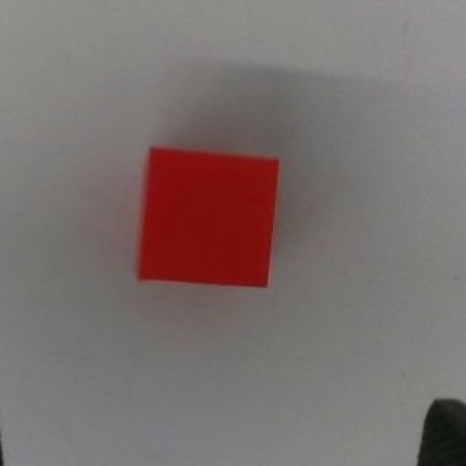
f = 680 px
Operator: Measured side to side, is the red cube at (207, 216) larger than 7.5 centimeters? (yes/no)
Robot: no
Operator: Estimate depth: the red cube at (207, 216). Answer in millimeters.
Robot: 251 millimeters
